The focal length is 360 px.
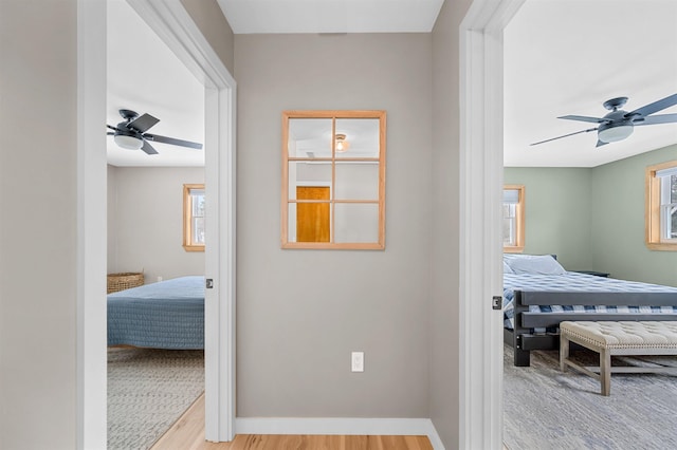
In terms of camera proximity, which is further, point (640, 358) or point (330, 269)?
point (640, 358)

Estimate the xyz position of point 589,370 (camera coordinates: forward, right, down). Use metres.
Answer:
(3.01, 2.11, 1.22)

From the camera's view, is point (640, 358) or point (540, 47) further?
point (640, 358)

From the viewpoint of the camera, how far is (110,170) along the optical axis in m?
6.01

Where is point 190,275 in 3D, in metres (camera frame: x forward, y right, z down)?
(6.21, -2.56, 0.87)

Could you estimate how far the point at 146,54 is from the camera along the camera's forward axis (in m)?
2.43

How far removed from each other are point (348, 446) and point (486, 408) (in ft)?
2.88

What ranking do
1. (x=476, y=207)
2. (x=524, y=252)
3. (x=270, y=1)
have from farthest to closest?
(x=524, y=252) → (x=270, y=1) → (x=476, y=207)

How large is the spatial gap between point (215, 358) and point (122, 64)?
2176mm

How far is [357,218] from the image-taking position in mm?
2166

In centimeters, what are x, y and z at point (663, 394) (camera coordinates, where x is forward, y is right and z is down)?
(271, 246, 128)

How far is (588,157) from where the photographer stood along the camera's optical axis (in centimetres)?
546

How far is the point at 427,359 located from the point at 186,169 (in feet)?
17.9

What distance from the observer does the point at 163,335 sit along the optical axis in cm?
322

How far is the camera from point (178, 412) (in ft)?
7.95

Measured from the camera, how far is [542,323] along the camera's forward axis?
3260 millimetres

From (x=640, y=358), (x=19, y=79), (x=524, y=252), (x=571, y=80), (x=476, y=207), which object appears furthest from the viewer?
(x=524, y=252)

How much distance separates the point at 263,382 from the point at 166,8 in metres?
1.94

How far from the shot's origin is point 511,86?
2.93 m

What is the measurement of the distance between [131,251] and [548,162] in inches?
282

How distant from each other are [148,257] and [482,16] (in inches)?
250

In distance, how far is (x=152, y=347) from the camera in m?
3.21

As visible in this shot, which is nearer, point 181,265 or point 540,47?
point 540,47
